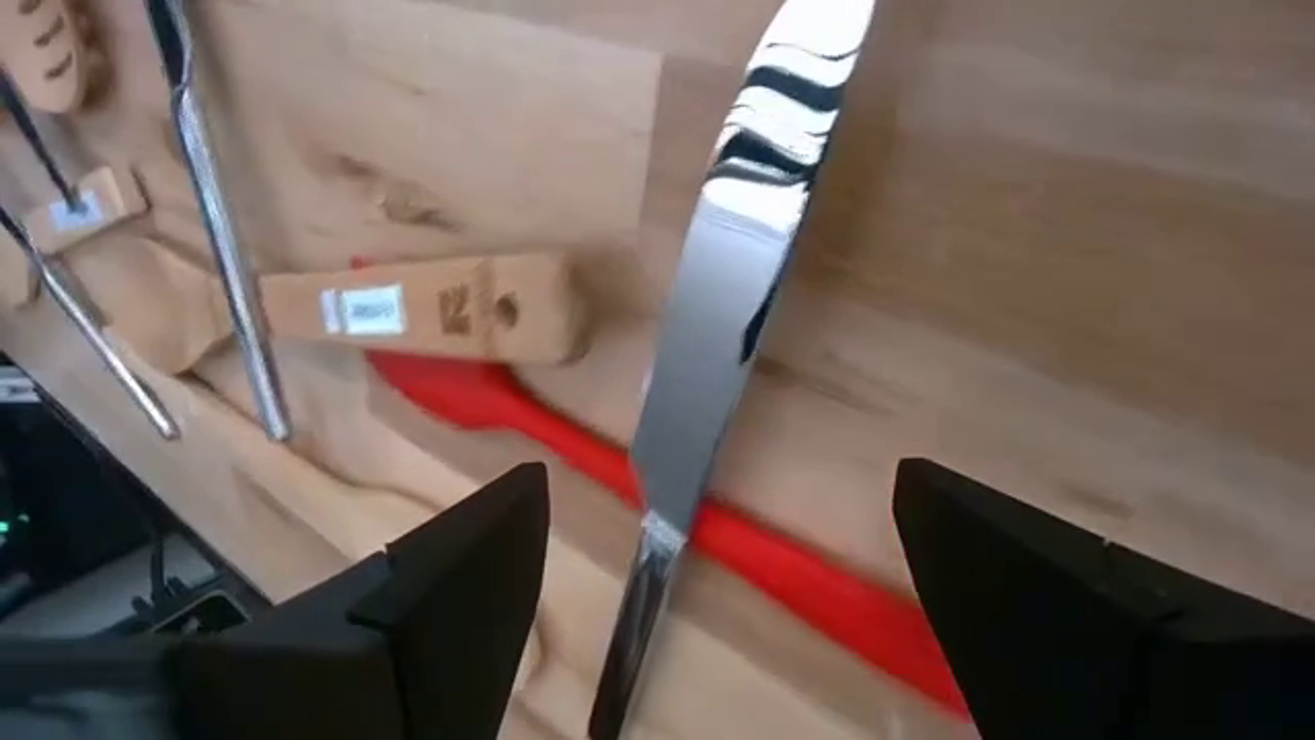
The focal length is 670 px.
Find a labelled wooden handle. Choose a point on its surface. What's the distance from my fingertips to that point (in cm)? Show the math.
Where the fingertips would meet: pixel (734, 485), depth ≈ 10.9 cm
Labelled wooden handle: pixel (430, 309), depth ≈ 16.7 cm
Ahead = object depth − fingertip depth = 16.7 − 10.9 = 5.8 cm
Right of the fingertips ≈ -7.1 cm
Down from the fingertips ≈ -3.4 cm
Straight-line distance = √(ahead² + right² + down²) = √(5.8² + (-7.1)² + (-3.4)²) = 9.8 cm
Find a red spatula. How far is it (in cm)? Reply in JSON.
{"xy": [800, 576], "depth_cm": 14.6}
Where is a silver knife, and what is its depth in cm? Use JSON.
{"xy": [699, 352], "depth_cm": 13.0}
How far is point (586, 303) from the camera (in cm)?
15.3
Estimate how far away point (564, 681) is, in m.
0.22
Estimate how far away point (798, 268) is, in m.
0.12
